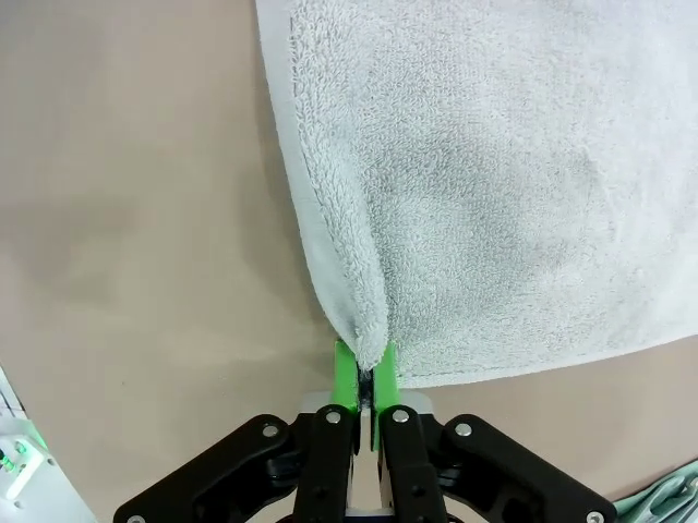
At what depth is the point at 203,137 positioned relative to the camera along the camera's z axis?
0.124m

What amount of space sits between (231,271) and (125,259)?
0.044 metres

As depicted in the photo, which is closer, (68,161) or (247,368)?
(68,161)

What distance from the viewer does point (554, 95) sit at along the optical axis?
115 millimetres

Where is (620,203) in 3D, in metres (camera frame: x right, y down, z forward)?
(0.107, -0.027, 0.130)

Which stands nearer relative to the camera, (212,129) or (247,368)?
(212,129)

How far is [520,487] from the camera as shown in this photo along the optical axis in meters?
0.077

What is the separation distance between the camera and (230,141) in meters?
0.125

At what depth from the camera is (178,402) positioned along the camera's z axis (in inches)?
6.41

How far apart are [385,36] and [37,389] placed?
0.754ft

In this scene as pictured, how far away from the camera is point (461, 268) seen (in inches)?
5.33

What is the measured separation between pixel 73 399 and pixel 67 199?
0.105 m

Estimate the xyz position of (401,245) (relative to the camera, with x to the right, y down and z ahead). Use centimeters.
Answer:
(1.7, -0.8, 13.1)

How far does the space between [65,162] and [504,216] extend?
0.165 meters

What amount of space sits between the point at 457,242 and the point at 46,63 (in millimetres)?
172

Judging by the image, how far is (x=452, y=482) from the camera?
0.313 ft

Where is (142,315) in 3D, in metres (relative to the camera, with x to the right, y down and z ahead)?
(-0.085, 0.019, 0.146)

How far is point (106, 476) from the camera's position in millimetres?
183

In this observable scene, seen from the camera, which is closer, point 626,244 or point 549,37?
point 549,37

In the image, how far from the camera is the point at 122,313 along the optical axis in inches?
5.70

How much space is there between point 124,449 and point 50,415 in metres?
0.049
